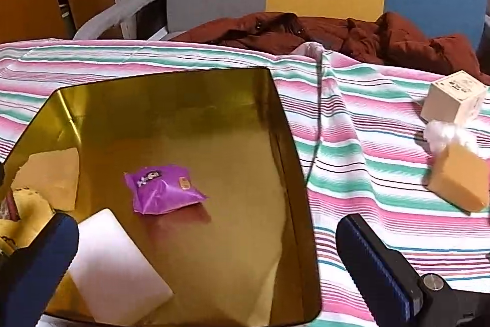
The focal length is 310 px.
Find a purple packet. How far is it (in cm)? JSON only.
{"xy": [163, 188], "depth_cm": 25.4}
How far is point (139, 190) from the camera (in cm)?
25.4
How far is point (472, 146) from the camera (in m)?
0.251
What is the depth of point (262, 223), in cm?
25.1
